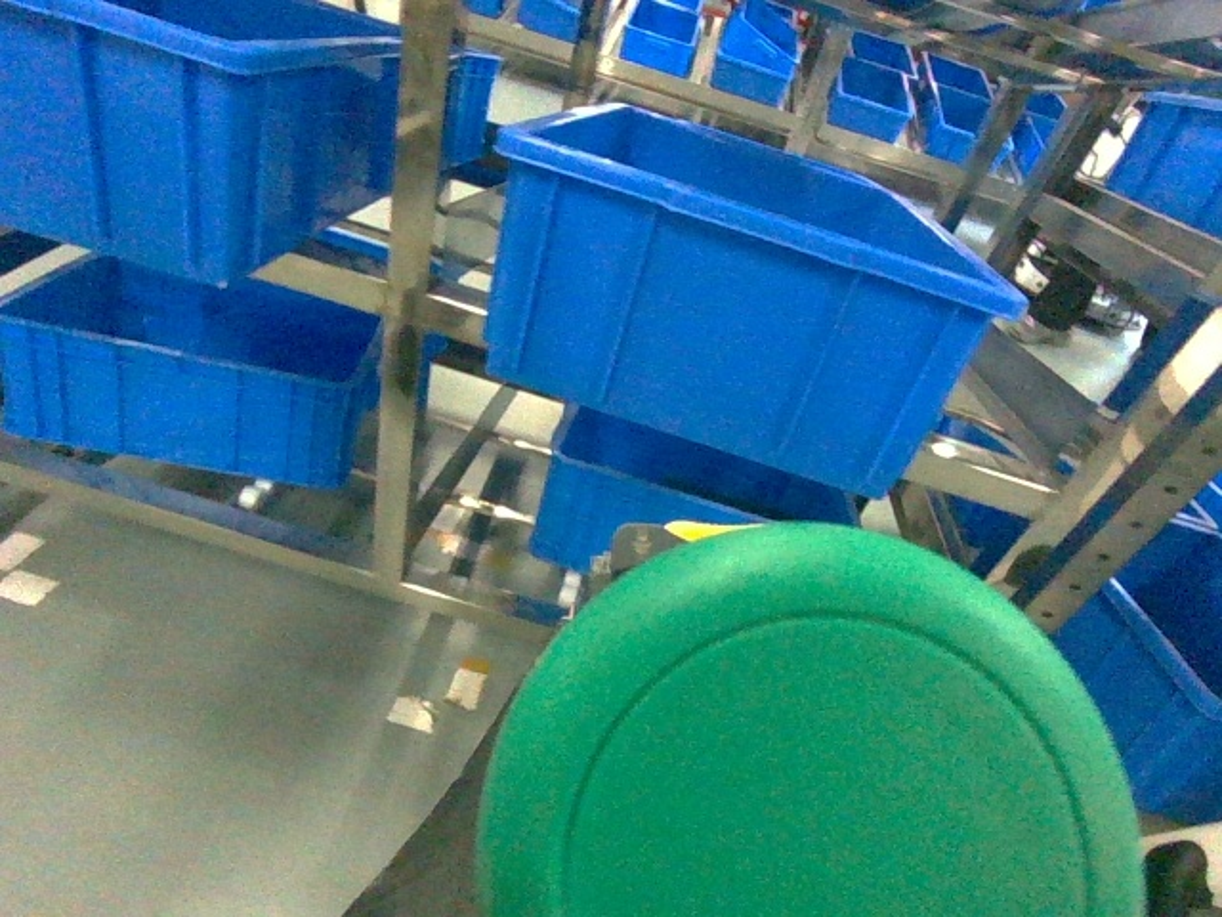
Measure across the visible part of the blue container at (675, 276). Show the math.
True span: about 32.8 cm
Endpoints: (504, 221), (961, 368)
Span in pixels = sqrt((961 - 504)^2 + (368 - 221)^2) = 480 px
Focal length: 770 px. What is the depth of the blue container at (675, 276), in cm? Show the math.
Distance = focal length * true span / span in pixels = 770 * 32.8 / 480 = 52.6 cm
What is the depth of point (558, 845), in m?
0.076
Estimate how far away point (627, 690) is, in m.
0.076
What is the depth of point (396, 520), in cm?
89.2
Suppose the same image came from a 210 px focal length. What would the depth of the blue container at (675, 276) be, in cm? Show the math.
Distance = focal length * true span / span in pixels = 210 * 32.8 / 480 = 14.3 cm
